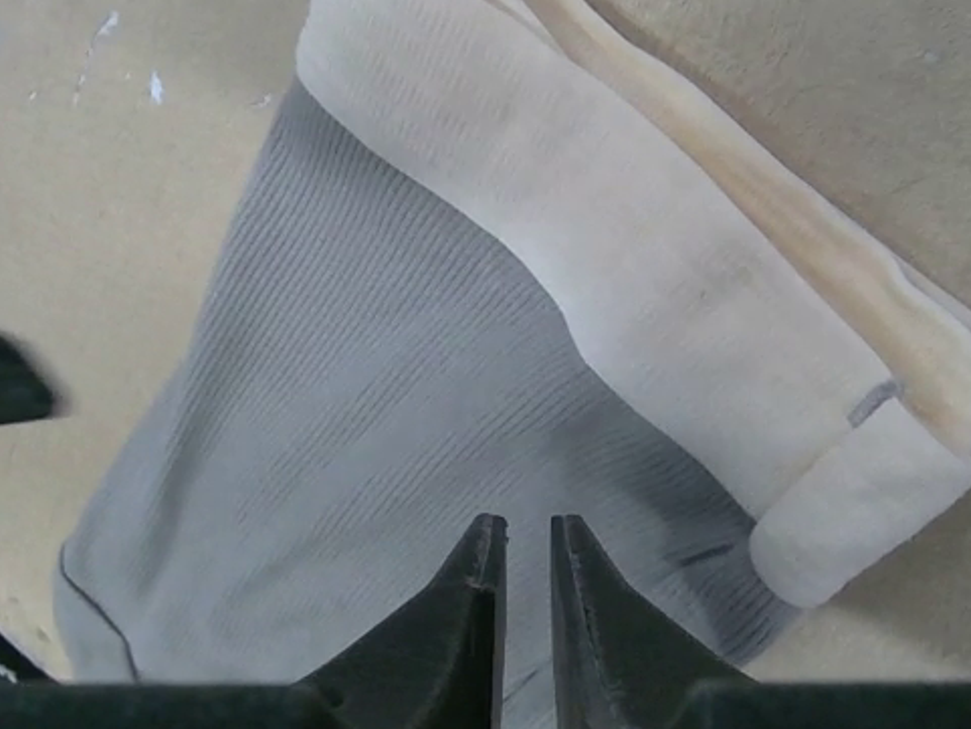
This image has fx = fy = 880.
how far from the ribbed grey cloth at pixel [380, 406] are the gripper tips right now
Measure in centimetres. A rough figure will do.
6 cm.

